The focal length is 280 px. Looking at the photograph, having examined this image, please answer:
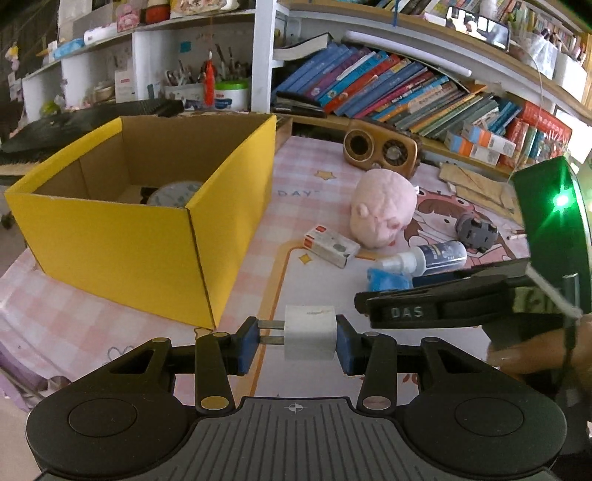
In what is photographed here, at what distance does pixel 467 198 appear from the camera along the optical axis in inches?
17.39

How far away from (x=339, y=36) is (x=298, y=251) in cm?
68.2

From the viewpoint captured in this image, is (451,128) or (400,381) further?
(451,128)

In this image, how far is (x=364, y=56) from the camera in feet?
1.64

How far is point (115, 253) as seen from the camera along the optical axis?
6.52 inches

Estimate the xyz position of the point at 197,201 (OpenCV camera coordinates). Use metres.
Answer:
(-0.054, -0.029, 0.141)

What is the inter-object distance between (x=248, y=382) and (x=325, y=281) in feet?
0.40

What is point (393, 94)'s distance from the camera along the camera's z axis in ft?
1.78

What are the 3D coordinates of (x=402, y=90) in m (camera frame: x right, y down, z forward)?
(0.247, -0.386, 0.532)

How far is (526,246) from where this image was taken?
0.35 metres

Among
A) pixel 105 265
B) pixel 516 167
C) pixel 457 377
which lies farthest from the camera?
pixel 516 167

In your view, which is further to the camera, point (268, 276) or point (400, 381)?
point (268, 276)

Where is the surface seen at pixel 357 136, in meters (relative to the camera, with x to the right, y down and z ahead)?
(0.104, -0.205, 0.438)

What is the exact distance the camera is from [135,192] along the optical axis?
0.36m

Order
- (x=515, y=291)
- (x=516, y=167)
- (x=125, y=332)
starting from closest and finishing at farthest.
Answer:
(x=515, y=291) < (x=125, y=332) < (x=516, y=167)

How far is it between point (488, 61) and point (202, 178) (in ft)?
2.37

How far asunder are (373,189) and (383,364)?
0.779 ft

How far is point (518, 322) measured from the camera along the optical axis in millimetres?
113

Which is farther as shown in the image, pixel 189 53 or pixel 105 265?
pixel 189 53

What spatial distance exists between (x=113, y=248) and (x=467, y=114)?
0.74m

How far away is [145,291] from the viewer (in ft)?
0.62

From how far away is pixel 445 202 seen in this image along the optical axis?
421 millimetres
